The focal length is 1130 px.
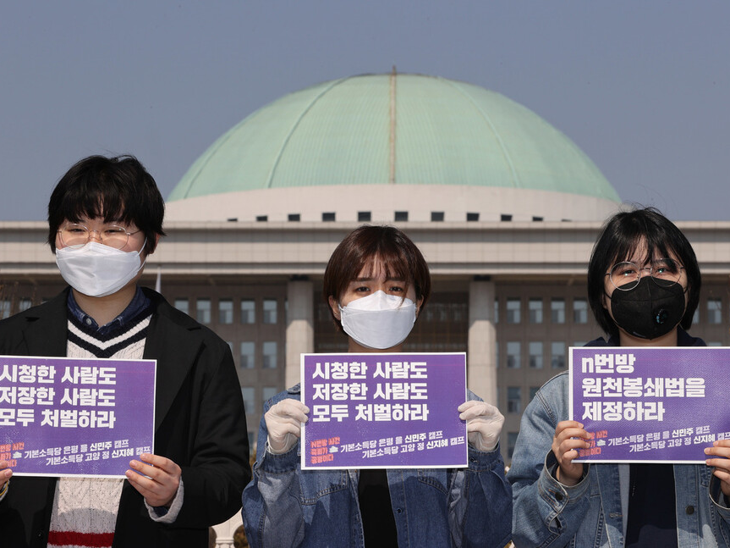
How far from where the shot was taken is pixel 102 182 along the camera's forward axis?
20.2ft

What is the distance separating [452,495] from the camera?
5996mm

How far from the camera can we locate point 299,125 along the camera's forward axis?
7044 cm

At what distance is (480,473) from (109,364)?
6.48ft

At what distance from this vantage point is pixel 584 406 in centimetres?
584

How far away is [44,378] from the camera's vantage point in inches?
230

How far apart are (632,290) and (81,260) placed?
291 centimetres

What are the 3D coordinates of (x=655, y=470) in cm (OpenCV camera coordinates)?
(152, 103, 594)

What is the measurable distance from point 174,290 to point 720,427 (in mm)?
57258

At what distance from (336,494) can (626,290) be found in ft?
6.06

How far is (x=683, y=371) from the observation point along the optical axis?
590 cm

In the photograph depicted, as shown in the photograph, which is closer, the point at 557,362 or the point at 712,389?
the point at 712,389

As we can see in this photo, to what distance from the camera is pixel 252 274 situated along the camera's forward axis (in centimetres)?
5525

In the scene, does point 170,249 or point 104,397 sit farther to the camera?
point 170,249

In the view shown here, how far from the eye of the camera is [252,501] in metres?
5.66

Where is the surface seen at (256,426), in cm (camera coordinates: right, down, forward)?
(-557, 784, 5840)

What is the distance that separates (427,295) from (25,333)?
2162 mm

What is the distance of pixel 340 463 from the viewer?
579 centimetres

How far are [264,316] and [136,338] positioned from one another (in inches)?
2227

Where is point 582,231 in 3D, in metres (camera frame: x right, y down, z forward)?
(10.42, -2.03, 54.41)

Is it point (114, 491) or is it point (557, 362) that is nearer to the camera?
point (114, 491)
